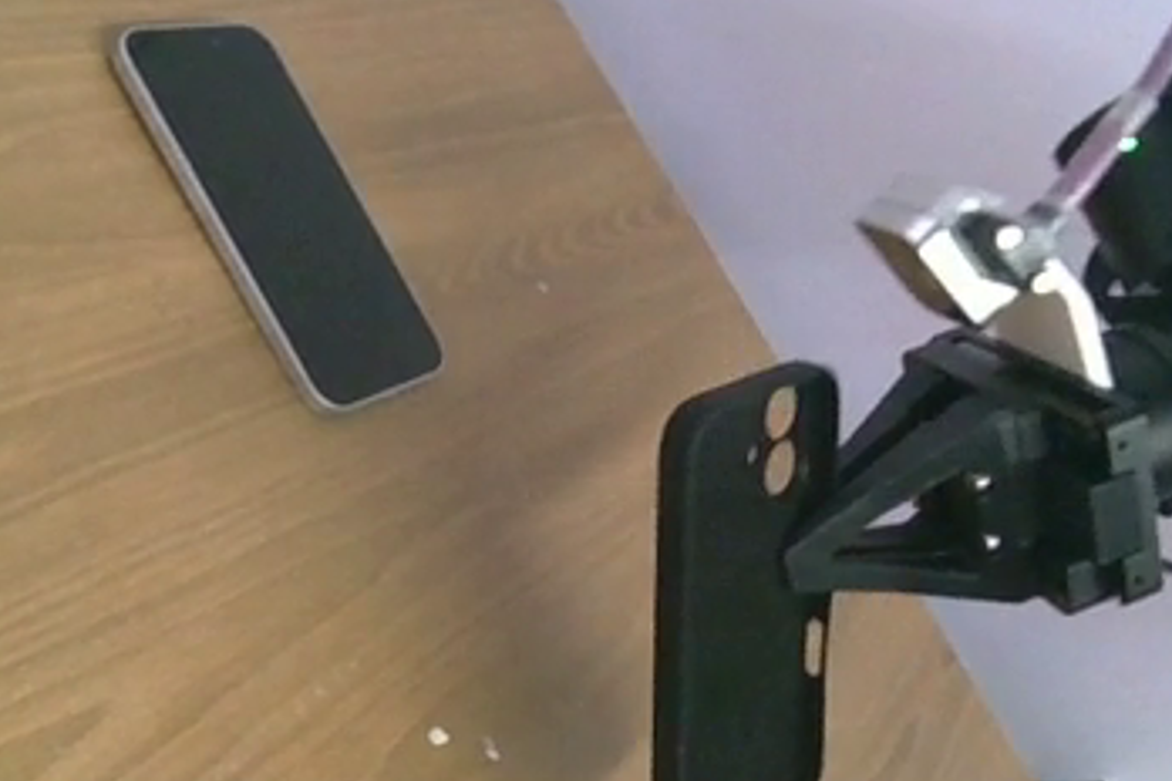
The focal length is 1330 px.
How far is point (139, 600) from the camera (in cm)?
36.0
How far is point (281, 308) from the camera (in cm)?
43.8
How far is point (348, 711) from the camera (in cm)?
39.5
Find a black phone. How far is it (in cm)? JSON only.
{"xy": [220, 102], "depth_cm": 45.6}
